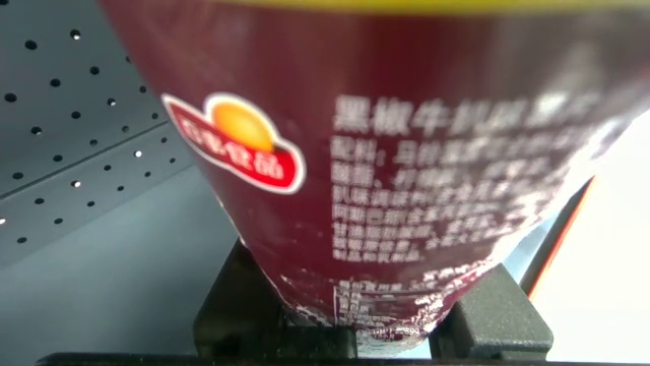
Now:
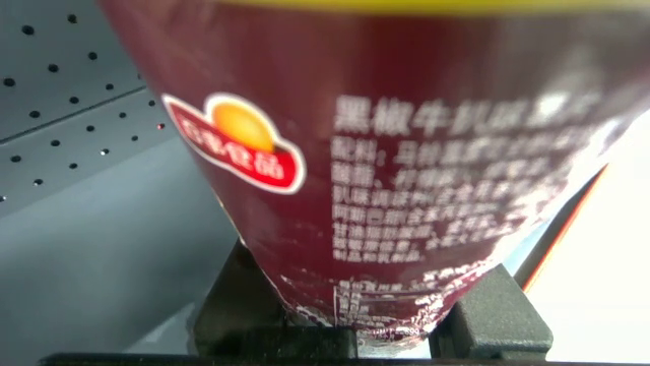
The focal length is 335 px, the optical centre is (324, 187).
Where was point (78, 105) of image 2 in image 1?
[97, 147]
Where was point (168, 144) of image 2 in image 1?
[179, 177]
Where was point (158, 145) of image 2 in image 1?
[170, 179]
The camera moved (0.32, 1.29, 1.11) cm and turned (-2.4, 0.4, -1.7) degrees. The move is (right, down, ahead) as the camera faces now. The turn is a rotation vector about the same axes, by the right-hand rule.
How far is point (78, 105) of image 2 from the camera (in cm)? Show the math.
Match in image 1: (97, 147)
Lens distortion: small
Without the rotation = (97, 147) rotated by (2.4, -0.4, 1.7) degrees = (94, 126)
Disparity in y = 126 − 105 = 21 px
Pixels from centre = 126 − 187 = -61 px
Depth = (focal length × move down − pixels from centre × move ahead) / disparity = (335 × 1.29 − (-61) × 1.11) / 21 = (432.15 − (-67.71)) / 21 = 499.86 / 21 = 23.8 cm
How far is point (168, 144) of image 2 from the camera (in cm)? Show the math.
Match in image 1: (179, 177)
Lens distortion: small
Without the rotation = (179, 177) rotated by (2.4, -0.4, 1.7) degrees = (176, 159)
Disparity in y = 159 − 144 = 15 px
Pixels from centre = 159 − 187 = -28 px
Depth = (focal length × move down − pixels from centre × move ahead) / disparity = (335 × 1.29 − (-28) × 1.11) / 15 = (432.15 − (-31.08)) / 15 = 463.23 / 15 = 30.9 cm
